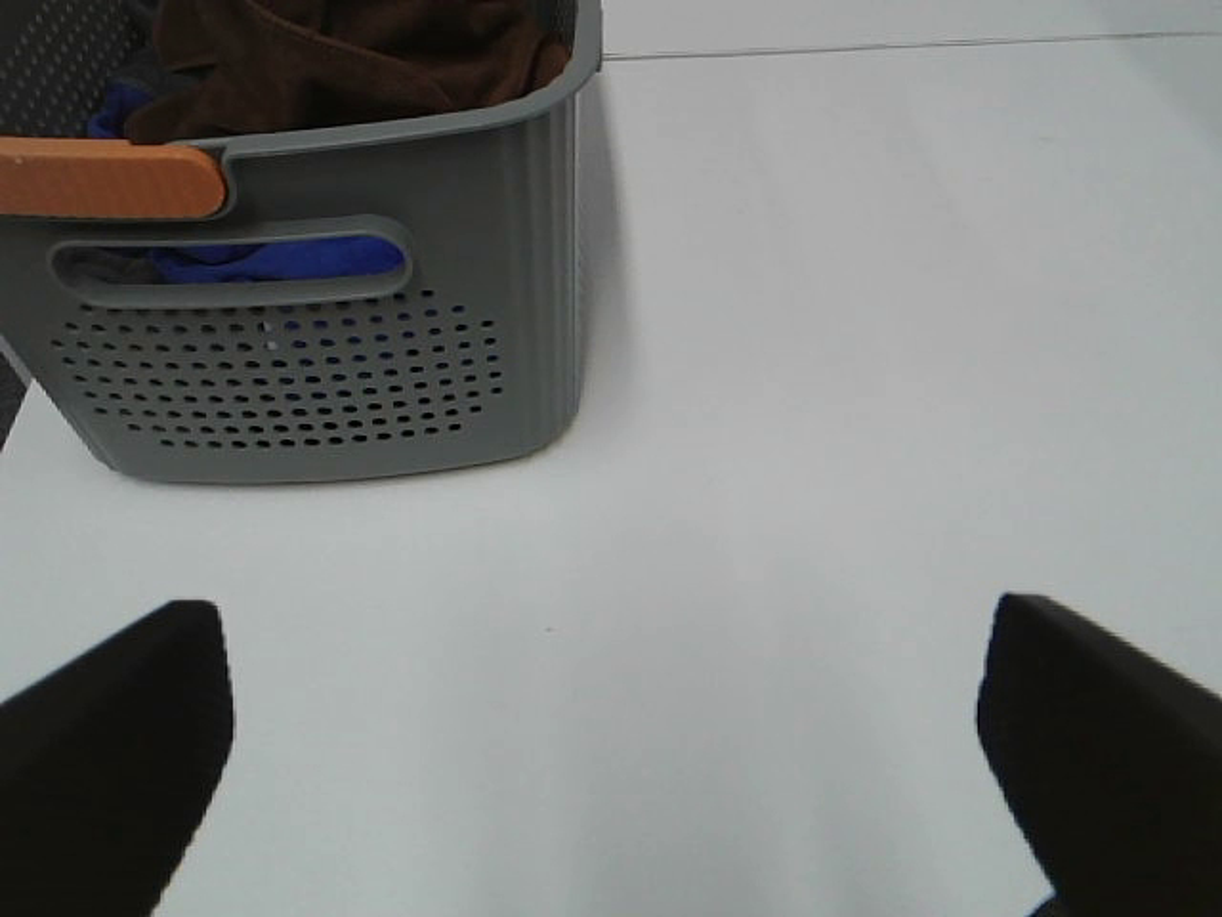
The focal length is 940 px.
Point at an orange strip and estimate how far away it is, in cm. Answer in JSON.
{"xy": [105, 182], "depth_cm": 28.6}
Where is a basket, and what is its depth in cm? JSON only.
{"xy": [327, 365], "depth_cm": 37.0}
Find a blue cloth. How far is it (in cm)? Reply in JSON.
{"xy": [289, 258], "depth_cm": 33.8}
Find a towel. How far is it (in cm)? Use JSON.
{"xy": [346, 58], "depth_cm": 42.8}
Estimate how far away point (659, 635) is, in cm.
38.9
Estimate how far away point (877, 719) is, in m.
0.365
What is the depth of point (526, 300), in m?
0.364
